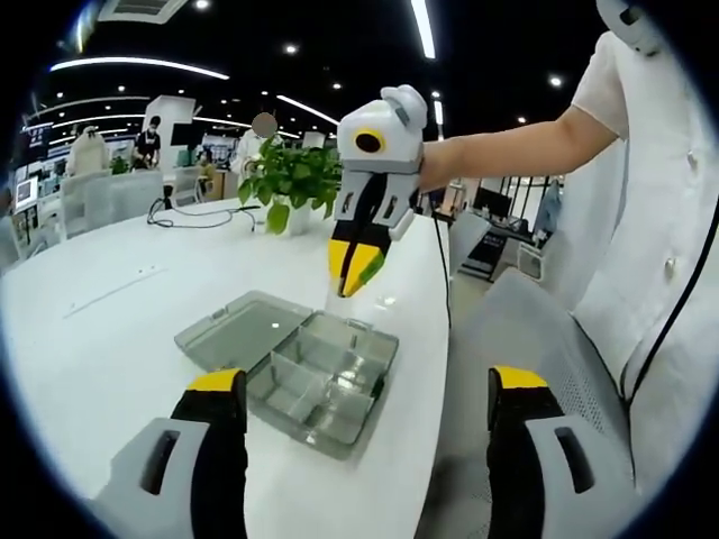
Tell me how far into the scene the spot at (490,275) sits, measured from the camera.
278.9 centimeters from the camera.
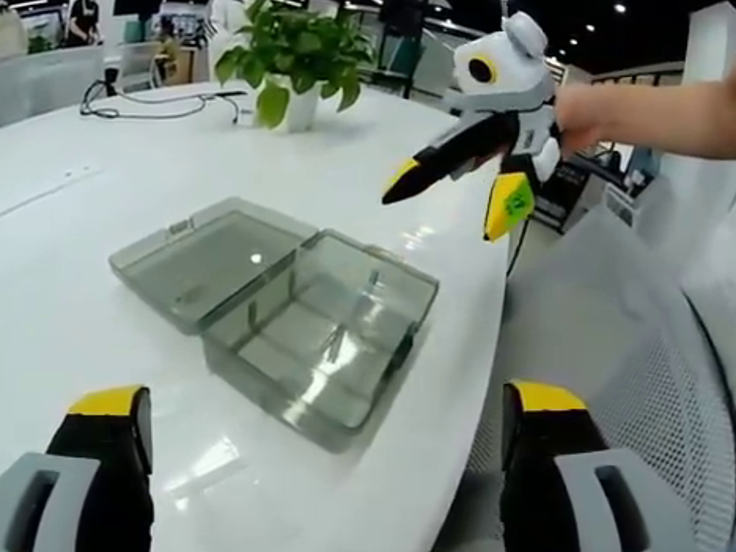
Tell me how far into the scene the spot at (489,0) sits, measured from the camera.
339.9 centimeters from the camera.
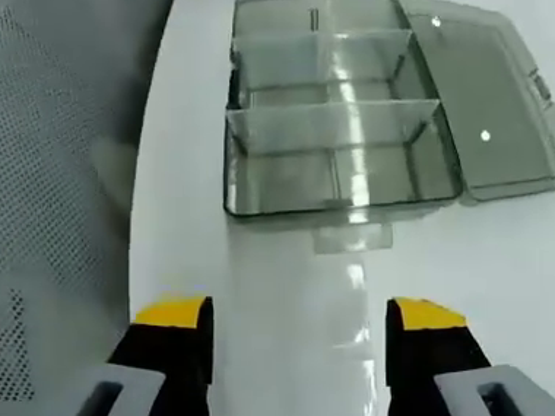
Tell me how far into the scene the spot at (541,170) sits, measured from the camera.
14.6 centimeters from the camera.
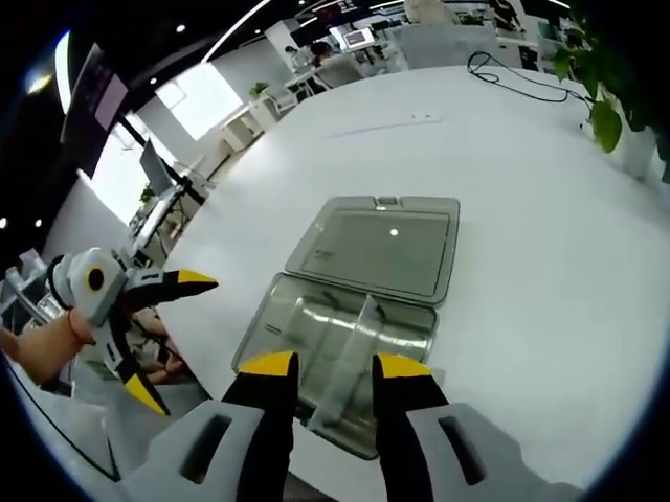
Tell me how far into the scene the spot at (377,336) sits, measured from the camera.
18.8 centimeters from the camera.
